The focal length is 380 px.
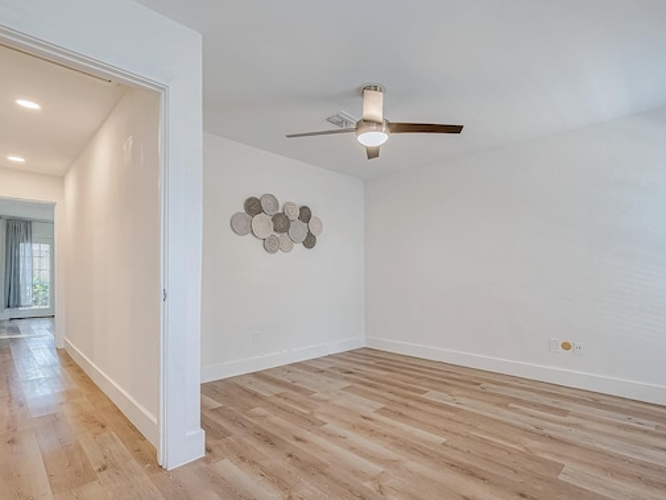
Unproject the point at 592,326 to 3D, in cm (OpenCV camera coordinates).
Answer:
(232, 68, 338)

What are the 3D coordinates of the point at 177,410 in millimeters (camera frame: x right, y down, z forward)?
(-857, 884, 2157)

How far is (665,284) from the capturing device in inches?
119

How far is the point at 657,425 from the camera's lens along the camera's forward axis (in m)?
2.65

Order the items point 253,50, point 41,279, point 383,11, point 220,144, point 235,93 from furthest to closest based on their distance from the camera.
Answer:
point 41,279 > point 220,144 > point 235,93 > point 253,50 > point 383,11

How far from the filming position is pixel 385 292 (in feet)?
16.7

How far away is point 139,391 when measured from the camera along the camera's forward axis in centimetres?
261

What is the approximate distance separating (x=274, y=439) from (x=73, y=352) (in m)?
3.58

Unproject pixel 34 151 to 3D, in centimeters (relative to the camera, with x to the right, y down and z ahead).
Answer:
(-331, -111, 428)

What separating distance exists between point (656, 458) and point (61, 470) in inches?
131

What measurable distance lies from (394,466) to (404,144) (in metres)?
2.92

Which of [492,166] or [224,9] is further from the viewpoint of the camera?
[492,166]

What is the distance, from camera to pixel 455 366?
424 centimetres

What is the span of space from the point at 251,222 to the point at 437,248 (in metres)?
2.17

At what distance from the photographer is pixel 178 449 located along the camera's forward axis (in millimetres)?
2158

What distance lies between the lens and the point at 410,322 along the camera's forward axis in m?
4.78

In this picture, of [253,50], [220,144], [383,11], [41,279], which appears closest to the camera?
[383,11]

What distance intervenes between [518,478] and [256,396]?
2.07 m

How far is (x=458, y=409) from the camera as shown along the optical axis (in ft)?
9.76

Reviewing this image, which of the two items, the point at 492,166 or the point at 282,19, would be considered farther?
the point at 492,166

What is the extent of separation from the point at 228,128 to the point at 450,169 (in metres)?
2.49

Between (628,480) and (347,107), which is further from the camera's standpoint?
(347,107)

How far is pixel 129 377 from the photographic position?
109 inches
